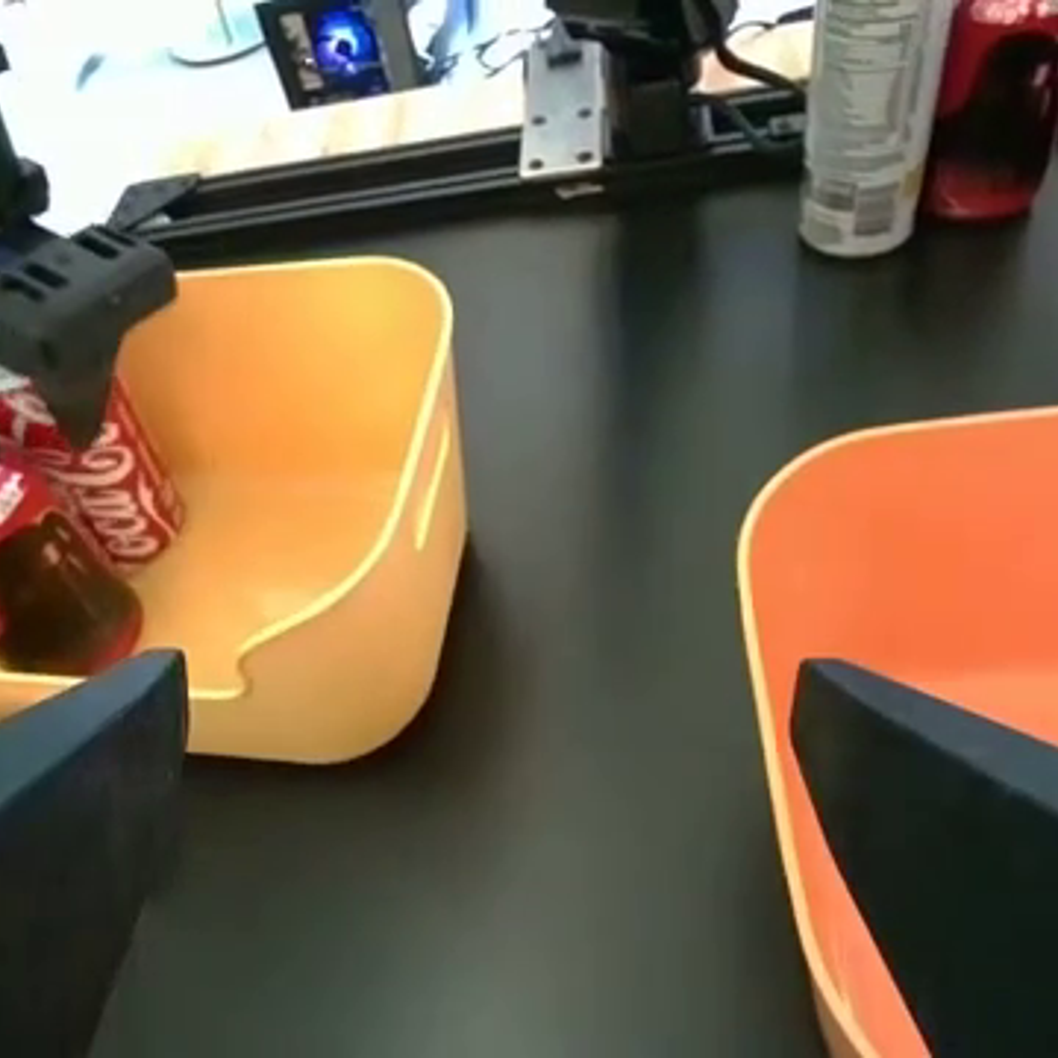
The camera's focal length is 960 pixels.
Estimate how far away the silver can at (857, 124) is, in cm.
43.6
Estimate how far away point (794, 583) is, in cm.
28.6
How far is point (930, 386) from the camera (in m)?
0.432
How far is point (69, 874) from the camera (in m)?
0.077
